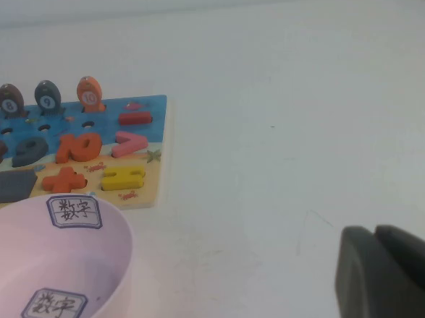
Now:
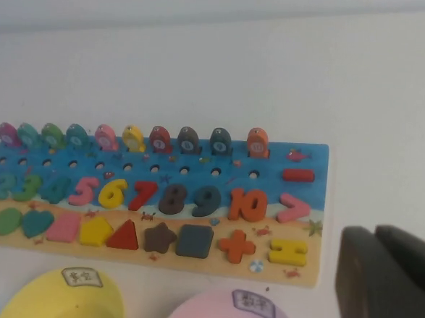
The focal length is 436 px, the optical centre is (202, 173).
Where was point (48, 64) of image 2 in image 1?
out of view
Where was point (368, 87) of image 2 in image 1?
[202, 55]
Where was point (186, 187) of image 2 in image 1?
[6, 143]
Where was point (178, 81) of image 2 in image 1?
[9, 70]
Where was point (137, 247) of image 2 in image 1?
out of view
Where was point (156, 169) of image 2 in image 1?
out of view
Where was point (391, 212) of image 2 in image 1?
[228, 134]
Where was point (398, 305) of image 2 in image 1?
on the gripper
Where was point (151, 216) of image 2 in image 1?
out of view
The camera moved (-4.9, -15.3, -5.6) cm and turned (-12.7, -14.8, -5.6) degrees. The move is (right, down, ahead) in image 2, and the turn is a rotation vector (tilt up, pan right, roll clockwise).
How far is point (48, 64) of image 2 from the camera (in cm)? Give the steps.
In image 1: out of view, so can't triangulate
Depth ≈ 77.0 cm
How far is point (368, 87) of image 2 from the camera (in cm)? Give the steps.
In image 1: (202, 55)
Lens distortion: small
With the camera's turn undone = (202, 55) rotated by (12.7, 14.8, 5.6) degrees = (342, -58)
Shift in y = -58 - 87 = -145 px
Pixels from centre = -58 - 173 = -231 px
Depth = (focal length · move down - pixels from centre · move ahead) / shift = (436 · (-15.3) - (-231) · (-5.6)) / (-145) = (-6670.8 - 1293.6) / (-145) = -7964.4 / (-145) = 54.9 cm
